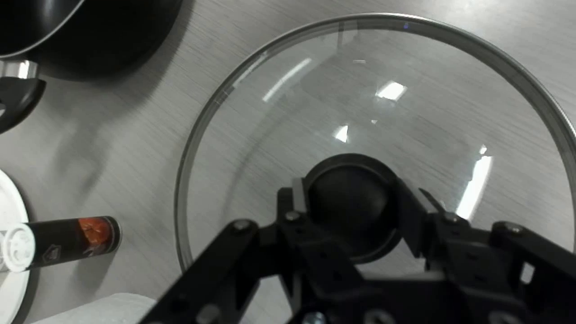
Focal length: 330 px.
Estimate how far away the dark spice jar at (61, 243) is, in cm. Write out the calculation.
True size ≈ 4.0 cm
Edges: (56, 220), (65, 262)
Apparent size = √((65 - 56)² + (262 - 220)²) = 43 px
Depth = focal length · true size / apparent size = 330 · 4.0 / 43 = 30.7 cm
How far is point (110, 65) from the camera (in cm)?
33.9
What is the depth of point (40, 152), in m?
0.42
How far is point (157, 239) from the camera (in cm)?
34.4
